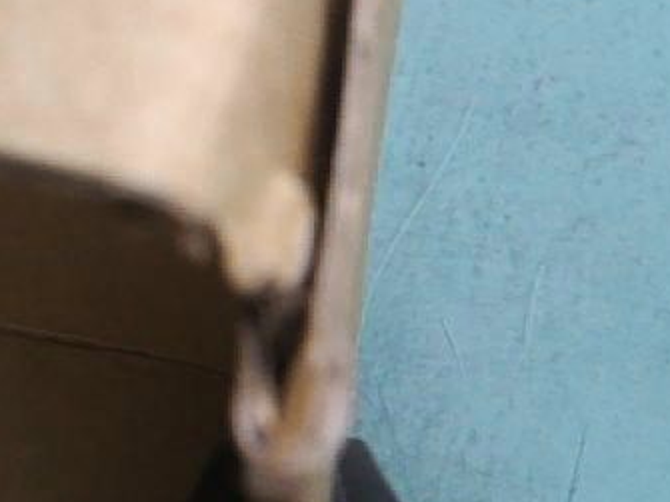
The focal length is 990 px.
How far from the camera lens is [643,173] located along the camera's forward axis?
1.037 ft

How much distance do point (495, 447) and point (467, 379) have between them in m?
0.021

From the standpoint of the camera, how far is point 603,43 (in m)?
0.331

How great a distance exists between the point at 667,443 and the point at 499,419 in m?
0.048

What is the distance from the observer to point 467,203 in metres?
0.309

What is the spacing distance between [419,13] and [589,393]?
134 mm

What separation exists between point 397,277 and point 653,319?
77 millimetres

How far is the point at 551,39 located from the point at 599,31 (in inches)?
0.64

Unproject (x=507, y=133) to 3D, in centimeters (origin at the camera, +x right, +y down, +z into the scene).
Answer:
(5.4, -3.7, 31.8)

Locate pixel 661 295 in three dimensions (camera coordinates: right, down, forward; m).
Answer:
(0.097, 0.013, 0.304)

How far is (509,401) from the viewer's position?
0.290 metres

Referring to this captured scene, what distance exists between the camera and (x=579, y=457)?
0.286m

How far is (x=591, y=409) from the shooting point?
11.46 inches

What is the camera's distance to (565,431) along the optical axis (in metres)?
0.289

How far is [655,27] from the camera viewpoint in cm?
33.4

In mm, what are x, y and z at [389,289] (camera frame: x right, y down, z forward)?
(16, 11, 298)

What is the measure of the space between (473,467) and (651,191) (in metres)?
0.104

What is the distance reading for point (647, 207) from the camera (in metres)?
0.312
